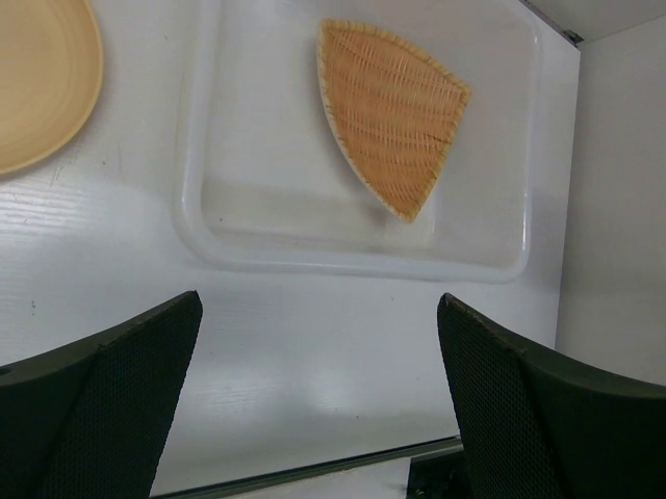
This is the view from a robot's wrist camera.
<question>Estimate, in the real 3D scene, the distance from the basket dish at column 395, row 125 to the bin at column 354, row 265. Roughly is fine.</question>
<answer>23 cm</answer>
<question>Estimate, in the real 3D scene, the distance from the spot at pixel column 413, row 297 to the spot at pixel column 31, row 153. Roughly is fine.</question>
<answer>43 cm</answer>
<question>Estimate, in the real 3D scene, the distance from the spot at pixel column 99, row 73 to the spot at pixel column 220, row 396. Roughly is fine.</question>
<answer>30 cm</answer>
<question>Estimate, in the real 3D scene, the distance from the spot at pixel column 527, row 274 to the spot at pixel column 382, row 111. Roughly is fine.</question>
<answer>41 cm</answer>
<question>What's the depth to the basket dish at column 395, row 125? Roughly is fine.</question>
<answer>48 cm</answer>
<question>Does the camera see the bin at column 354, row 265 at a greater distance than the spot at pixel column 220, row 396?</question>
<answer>nope</answer>
